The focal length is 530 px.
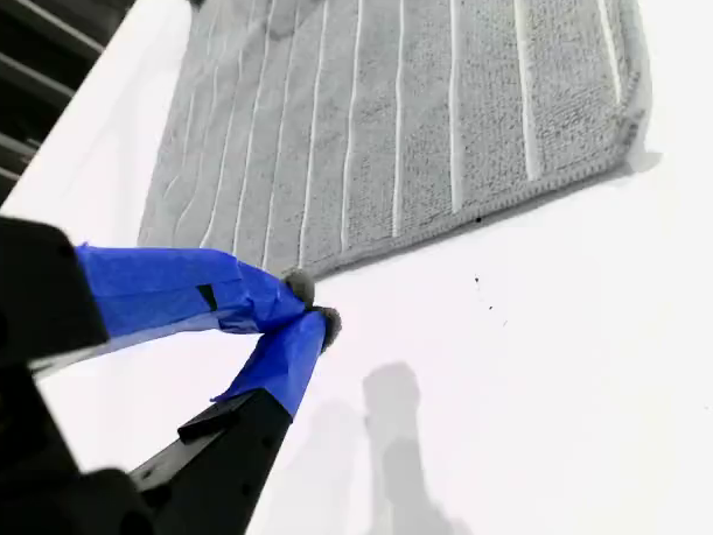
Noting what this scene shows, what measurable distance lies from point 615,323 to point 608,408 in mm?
21

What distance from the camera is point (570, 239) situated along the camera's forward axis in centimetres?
14.8

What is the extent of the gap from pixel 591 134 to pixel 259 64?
24.2cm

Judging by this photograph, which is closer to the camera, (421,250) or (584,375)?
(584,375)

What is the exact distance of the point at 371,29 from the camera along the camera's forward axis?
0.827 ft

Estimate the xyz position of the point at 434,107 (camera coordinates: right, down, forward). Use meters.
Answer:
(0.030, -0.062, 0.202)

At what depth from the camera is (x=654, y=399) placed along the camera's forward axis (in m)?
0.121

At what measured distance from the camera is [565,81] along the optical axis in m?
0.164

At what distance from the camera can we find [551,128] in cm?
16.2

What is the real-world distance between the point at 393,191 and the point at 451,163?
0.025 m

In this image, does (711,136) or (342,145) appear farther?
(342,145)

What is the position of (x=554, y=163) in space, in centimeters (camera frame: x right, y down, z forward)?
(5.9, -3.1, 15.8)

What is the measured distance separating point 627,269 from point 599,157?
0.111 ft

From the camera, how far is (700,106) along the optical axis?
134mm

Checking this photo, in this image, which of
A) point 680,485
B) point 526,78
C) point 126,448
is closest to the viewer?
point 680,485

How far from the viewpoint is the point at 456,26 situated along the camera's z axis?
0.683 ft

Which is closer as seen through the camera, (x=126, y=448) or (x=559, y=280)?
(x=559, y=280)

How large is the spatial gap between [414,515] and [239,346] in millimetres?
116

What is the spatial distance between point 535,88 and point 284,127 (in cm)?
14.9

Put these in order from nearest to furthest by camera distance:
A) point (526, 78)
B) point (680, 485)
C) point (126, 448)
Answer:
point (680, 485), point (526, 78), point (126, 448)

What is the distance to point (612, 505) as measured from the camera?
12.0cm

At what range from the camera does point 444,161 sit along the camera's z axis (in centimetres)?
19.0

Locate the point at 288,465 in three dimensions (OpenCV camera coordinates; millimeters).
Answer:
(-24, 72, 192)
